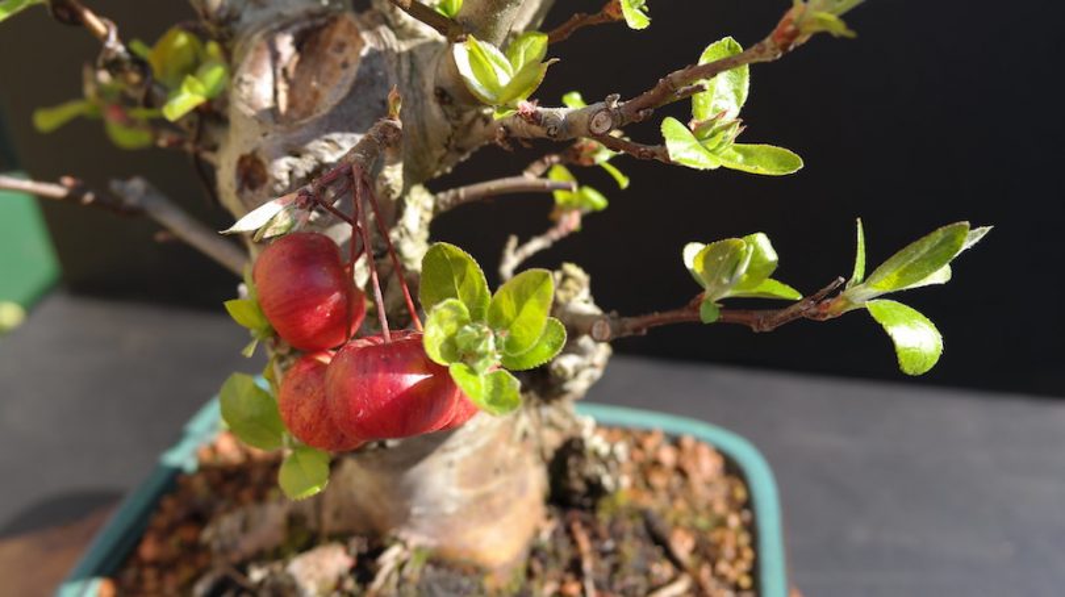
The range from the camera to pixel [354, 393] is 19.3 centimetres.
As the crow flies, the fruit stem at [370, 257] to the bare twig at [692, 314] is 5.9 centimetres.
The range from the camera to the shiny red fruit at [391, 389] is 19.3 centimetres.
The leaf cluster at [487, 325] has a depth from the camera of 20.4 centimetres.
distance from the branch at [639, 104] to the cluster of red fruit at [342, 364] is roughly 5.9 centimetres
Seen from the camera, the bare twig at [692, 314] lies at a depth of 22.3 centimetres.
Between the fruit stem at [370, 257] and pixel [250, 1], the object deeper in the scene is pixel [250, 1].
